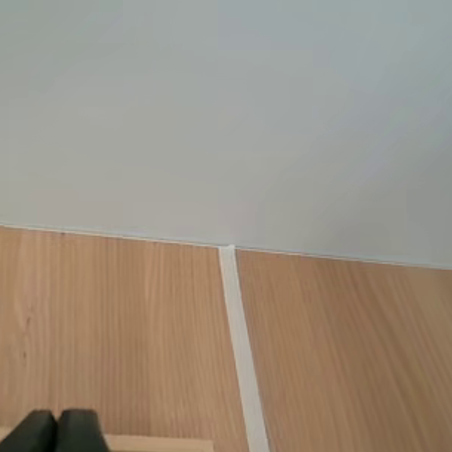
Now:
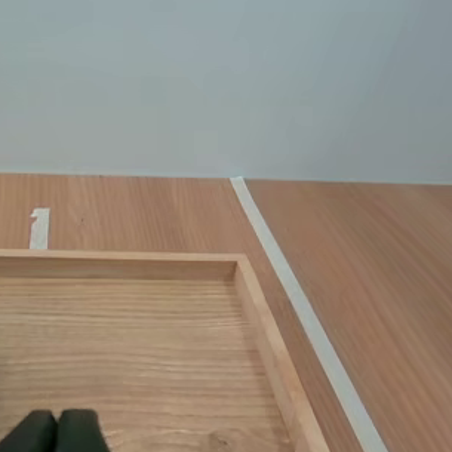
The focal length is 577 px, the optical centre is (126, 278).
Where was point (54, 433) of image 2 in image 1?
on the gripper
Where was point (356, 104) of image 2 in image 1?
[389, 190]
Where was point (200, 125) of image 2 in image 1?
[191, 194]
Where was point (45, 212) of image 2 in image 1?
out of view
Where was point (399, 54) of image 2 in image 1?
out of view
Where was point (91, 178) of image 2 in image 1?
[49, 237]
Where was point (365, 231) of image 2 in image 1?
[361, 357]
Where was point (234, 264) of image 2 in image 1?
out of view
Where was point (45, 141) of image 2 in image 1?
out of view
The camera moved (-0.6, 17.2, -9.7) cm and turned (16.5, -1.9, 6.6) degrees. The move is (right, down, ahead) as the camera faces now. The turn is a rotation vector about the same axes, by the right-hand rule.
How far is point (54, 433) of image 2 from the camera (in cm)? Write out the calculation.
In image 1: it moves with the camera, so can't triangulate
Depth ≈ 10.7 cm
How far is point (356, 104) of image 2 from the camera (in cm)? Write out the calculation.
In image 1: (389, 190)
Lens distortion: small
With the camera's turn undone = (389, 190) rotated by (-16.5, 1.9, -6.6) degrees = (407, 326)
Parallax in y = 326 − 104 = 222 px
Pixels from centre = 326 − 278 = 48 px
Depth = (focal length × move down − pixels from centre × move ahead) / parallax = (577 × 17.2 − 48 × (-9.7)) / 222 = (9924.4 − (-465.6)) / 222 = 10390 / 222 = 46.8 cm
